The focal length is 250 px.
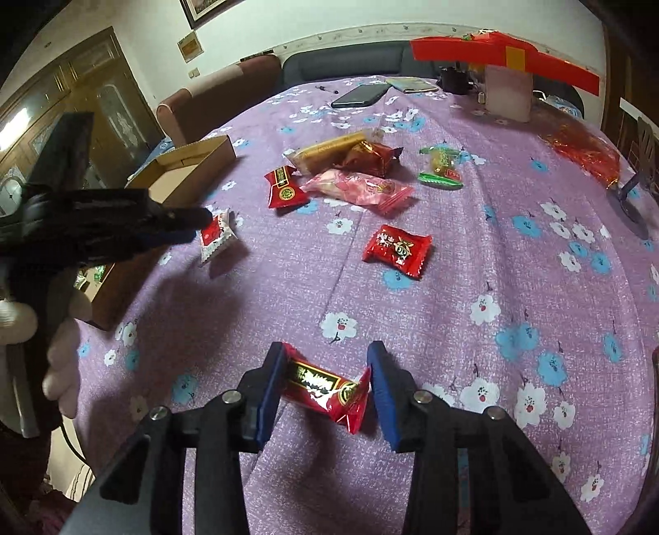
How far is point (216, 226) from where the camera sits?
0.653 ft

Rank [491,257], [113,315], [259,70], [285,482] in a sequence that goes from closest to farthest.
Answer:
[285,482]
[491,257]
[113,315]
[259,70]

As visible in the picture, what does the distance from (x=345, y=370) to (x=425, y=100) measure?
1.486 feet

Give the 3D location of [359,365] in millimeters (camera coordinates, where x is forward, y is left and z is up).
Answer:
(125, -18, -42)

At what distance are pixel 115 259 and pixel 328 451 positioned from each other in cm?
22.1

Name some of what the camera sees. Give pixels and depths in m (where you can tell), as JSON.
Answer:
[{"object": "red box", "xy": [503, 55]}, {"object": "black phone", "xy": [360, 95], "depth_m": 0.385}, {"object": "red candy packet", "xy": [325, 389], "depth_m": 0.108}, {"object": "red bar", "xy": [284, 187], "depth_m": 0.216}, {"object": "pink packet", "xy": [358, 189], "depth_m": 0.185}, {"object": "green candy", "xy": [440, 167], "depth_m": 0.185}]

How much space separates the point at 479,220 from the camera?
0.477ft

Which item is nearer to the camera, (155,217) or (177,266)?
(155,217)

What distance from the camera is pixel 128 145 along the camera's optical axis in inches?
79.36

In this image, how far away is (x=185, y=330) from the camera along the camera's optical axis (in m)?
0.16

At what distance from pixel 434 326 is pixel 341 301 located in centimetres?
5.6

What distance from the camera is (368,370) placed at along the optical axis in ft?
0.36

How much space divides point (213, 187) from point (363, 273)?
24.3 centimetres

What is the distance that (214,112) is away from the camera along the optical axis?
112.9 cm

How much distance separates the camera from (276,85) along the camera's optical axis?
133.8cm

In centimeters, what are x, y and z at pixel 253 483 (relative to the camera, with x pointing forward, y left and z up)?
(9.7, 3.7, -10.3)

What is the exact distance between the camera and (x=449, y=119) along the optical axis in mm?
266

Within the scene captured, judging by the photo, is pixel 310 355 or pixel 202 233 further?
pixel 202 233
